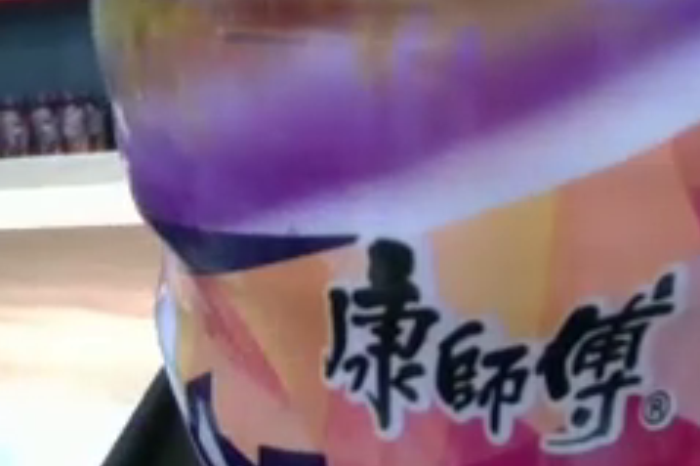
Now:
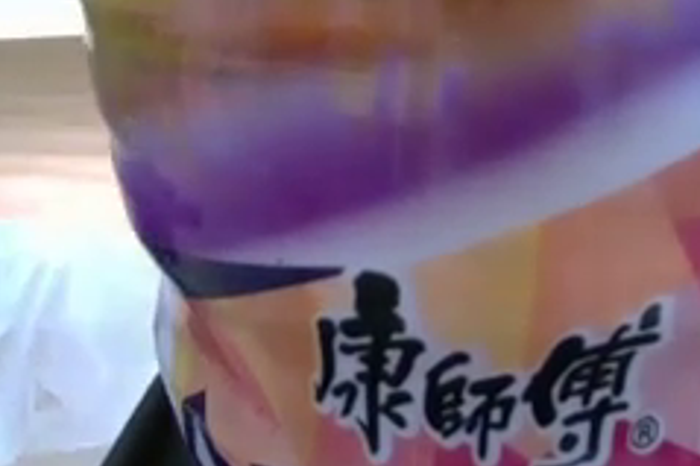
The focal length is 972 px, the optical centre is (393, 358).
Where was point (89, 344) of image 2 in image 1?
out of view
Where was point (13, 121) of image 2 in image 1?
out of view
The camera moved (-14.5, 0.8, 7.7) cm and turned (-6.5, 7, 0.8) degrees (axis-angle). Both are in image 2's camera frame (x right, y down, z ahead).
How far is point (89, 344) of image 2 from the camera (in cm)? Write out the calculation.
Match in image 1: out of view, so can't triangulate
Depth ~ 29.3 cm
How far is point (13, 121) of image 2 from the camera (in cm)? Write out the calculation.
Match in image 1: out of view, so can't triangulate
Depth ~ 48.5 cm
